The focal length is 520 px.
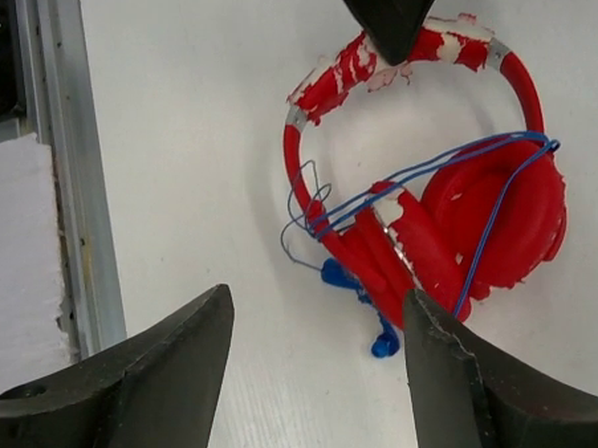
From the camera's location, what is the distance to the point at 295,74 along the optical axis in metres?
0.432

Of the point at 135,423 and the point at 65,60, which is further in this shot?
the point at 65,60

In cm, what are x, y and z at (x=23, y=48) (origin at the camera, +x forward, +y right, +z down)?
(49.0, -24.7, -15.8)

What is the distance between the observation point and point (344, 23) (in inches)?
17.28

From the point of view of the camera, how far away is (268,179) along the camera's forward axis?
407mm

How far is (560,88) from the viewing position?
387 millimetres

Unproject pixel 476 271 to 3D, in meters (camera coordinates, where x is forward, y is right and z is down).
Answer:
(0.274, 0.096, 0.026)

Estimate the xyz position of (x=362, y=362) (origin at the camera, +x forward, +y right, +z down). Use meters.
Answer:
(0.352, 0.044, 0.095)

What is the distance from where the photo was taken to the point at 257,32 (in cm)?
45.1

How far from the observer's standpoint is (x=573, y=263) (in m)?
0.346

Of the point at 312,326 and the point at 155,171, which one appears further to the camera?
the point at 155,171

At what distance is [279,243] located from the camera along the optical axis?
0.389 m

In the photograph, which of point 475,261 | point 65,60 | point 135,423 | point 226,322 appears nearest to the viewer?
point 135,423

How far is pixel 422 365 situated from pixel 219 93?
1.183 ft

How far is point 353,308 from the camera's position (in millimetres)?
365

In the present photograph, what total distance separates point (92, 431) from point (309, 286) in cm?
31.2

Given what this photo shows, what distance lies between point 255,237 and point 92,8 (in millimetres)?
276

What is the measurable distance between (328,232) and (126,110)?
9.48 inches

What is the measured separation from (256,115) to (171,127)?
7.1 centimetres

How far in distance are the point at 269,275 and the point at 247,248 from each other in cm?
2.7

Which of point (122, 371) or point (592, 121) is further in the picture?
point (592, 121)

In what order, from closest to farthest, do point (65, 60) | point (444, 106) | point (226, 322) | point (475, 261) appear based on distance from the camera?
point (226, 322) → point (475, 261) → point (444, 106) → point (65, 60)

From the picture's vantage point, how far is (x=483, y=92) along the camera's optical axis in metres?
0.397
